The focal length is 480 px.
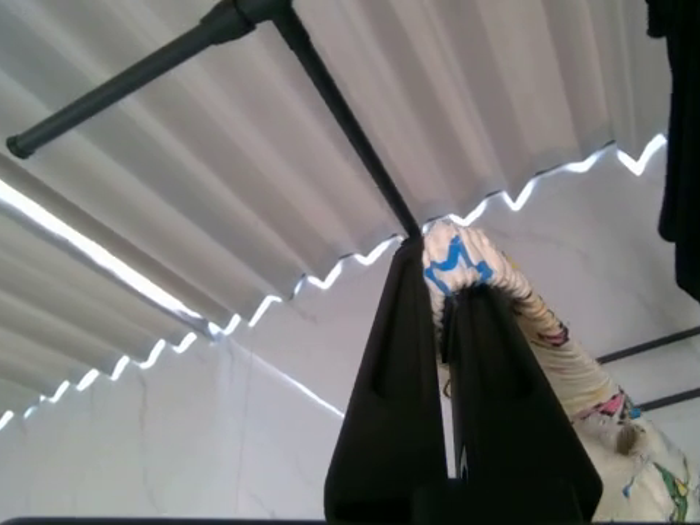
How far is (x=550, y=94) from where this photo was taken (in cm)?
130.4

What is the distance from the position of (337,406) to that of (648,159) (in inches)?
47.49

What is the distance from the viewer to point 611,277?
1.24m

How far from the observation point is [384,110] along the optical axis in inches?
49.88

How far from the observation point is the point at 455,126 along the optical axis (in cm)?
134.0

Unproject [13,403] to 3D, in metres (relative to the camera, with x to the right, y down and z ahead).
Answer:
(-1.413, 0.596, 2.117)

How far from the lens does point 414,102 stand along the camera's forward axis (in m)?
1.26

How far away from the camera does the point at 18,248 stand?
1447 millimetres

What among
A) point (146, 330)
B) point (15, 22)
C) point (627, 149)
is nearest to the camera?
point (15, 22)

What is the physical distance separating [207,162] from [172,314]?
2.331 ft

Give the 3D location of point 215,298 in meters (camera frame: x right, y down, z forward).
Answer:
(-0.483, 0.132, 1.764)

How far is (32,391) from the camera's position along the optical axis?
207.1 cm

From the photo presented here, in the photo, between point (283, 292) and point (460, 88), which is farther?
point (283, 292)

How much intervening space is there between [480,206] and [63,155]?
3.918 ft

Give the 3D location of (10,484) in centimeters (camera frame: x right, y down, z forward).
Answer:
(-132.2, 87.3, 196.5)

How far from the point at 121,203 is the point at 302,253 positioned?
562 mm

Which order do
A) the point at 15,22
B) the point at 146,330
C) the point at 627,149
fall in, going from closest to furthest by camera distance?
the point at 15,22 → the point at 627,149 → the point at 146,330

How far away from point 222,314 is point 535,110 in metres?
1.30

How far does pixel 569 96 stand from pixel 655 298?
613 mm

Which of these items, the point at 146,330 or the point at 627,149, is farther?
the point at 146,330

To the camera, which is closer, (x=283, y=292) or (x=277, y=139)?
(x=277, y=139)

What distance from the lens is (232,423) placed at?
1595 millimetres

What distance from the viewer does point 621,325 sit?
1.17 m
